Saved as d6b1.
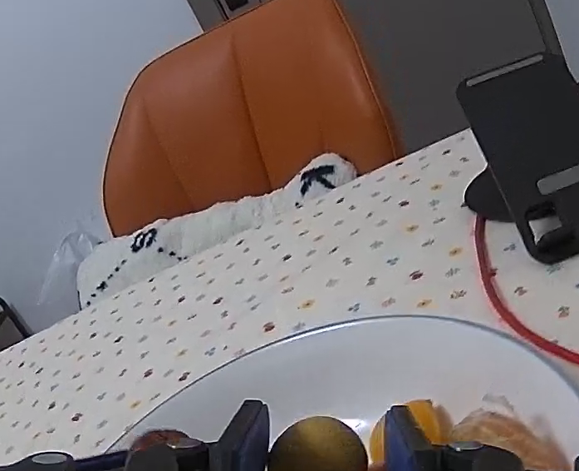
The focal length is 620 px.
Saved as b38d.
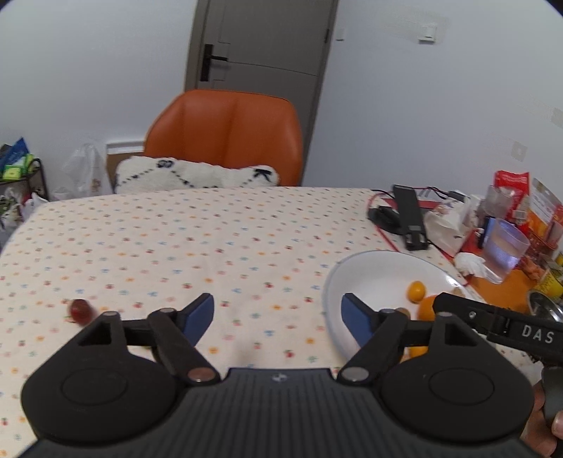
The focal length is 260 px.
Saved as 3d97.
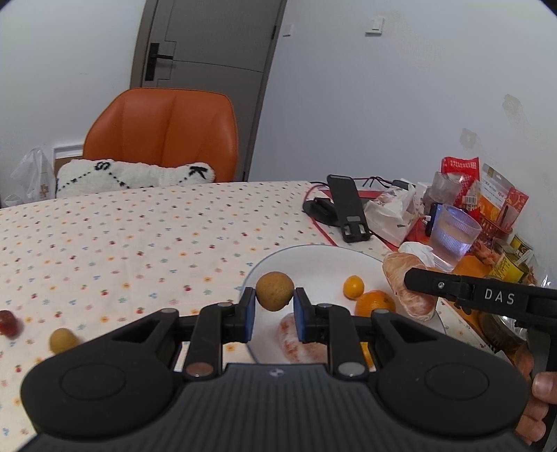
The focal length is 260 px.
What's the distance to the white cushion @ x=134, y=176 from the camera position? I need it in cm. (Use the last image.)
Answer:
58.3 centimeters.
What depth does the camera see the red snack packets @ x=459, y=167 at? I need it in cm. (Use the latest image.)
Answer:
51.2 centimeters.
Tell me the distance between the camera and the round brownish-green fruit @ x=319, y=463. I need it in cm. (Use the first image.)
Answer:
12.7 centimeters.
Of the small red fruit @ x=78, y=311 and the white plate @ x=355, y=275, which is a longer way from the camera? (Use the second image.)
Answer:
The white plate.
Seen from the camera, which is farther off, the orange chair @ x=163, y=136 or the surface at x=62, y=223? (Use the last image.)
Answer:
The orange chair @ x=163, y=136.
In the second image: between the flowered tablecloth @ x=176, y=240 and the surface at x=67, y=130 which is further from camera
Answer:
The surface at x=67, y=130.
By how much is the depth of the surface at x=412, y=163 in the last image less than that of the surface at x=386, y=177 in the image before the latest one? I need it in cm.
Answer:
32.2 centimeters.
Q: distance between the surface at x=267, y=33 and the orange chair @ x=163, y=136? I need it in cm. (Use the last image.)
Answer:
124.7 centimeters.
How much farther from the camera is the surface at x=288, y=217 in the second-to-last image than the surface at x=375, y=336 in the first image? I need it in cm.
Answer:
18.8 centimeters.
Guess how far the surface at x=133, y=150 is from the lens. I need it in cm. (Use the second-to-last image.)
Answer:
132.9 centimeters.
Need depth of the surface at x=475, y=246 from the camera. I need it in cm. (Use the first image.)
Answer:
32.2 centimeters.
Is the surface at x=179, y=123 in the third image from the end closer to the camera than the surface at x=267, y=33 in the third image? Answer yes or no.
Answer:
Yes.
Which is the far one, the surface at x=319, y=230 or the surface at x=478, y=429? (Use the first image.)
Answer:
The surface at x=319, y=230.
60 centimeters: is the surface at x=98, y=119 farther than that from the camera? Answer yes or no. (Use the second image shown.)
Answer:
Yes.
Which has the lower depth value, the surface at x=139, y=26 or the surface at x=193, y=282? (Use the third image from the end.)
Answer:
The surface at x=193, y=282.
